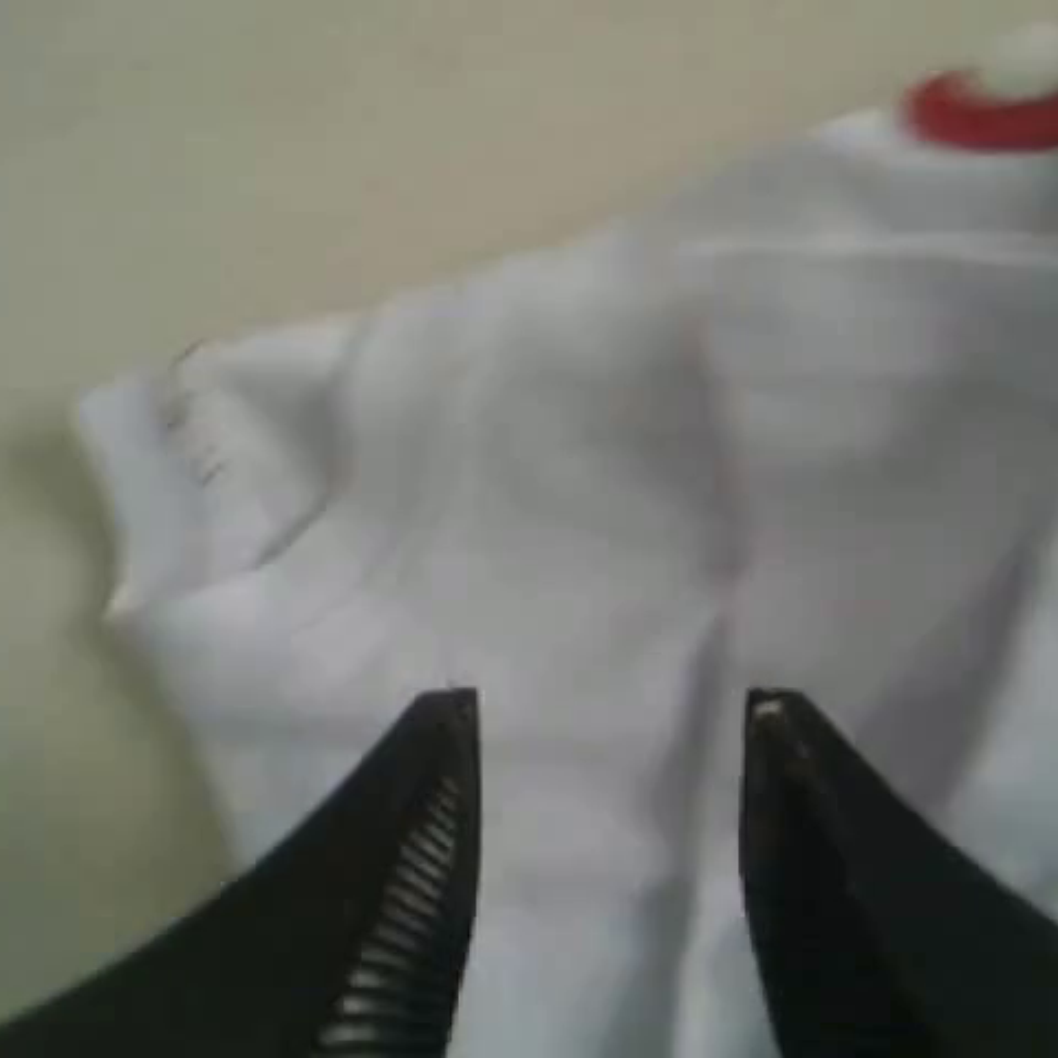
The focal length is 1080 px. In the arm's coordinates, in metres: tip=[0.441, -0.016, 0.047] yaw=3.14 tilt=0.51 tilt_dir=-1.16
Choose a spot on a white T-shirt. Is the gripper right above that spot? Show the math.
White T-shirt: pixel (675, 461)
Spot straight below the gripper: (704, 703)
Gap right in the image ≈ -0.005 m
Gap up in the image ≈ 0.043 m
Image right, in the arm's axes = (cos(yaw), sin(yaw)) = (cos(3.14), sin(3.14)) = (-1.000, 0.002)
Image up, in the arm's axes = (-sin(yaw), cos(yaw)) = (-0.002, -1.000)
Move = gap right · image right + gap up · image up = -0.005 · (-1.000, 0.002) + 0.043 · (-0.002, -1.000) = (0.005, -0.043) m
Goal = tip + move = (0.441, -0.016) + (0.005, -0.043) = (0.446, -0.059) m
Length of the move = √(0.005² + (-0.043)²) = 0.043 m
Lined up (within 0.02 m)? 0.043 ≥ 0.02, so no
